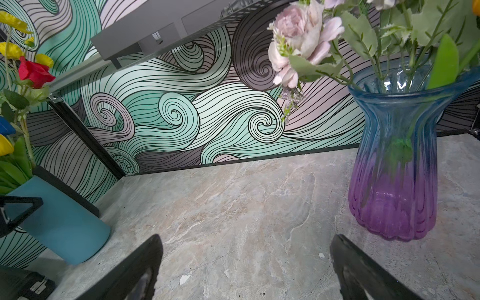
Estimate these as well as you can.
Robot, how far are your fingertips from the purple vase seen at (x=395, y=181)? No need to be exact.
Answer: Close to 0.23 meters.
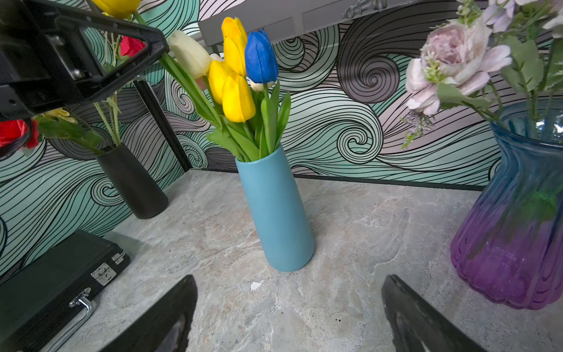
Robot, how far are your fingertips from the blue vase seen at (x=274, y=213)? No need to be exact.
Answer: Close to 0.20 meters.
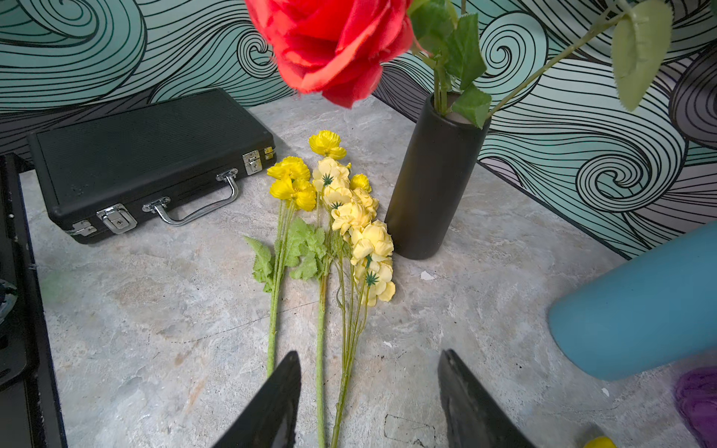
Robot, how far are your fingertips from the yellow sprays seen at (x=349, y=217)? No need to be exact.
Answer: Close to 0.28 meters.
